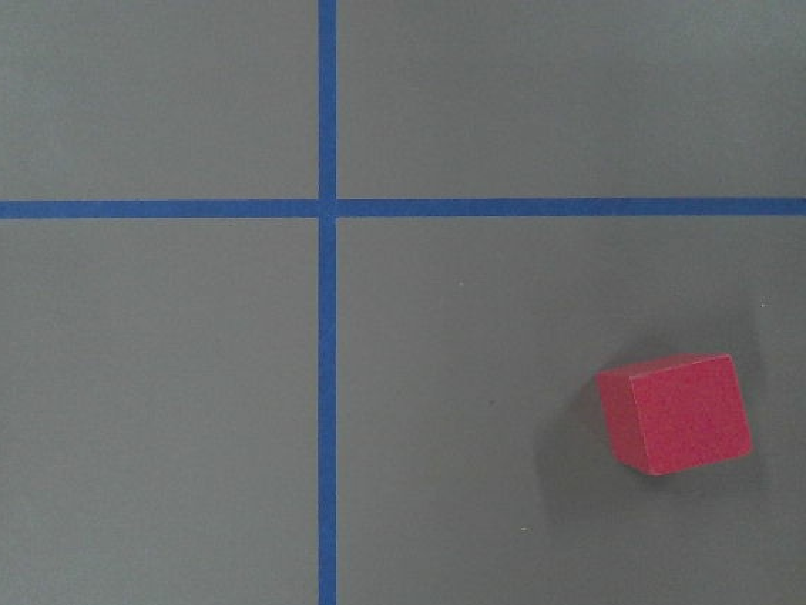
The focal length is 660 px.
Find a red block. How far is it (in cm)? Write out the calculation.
Pixel: (674, 412)
Edge pixels: (609, 428), (740, 397)
Size in pixels = √((740 − 609)² + (428 − 397)²) = 135 px
True size ≈ 6.5 cm
Depth = focal length × true size / size in pixels = 660 × 6.5 / 135 = 31.8 cm
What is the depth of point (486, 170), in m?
0.370
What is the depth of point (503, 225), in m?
0.370
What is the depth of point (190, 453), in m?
0.373
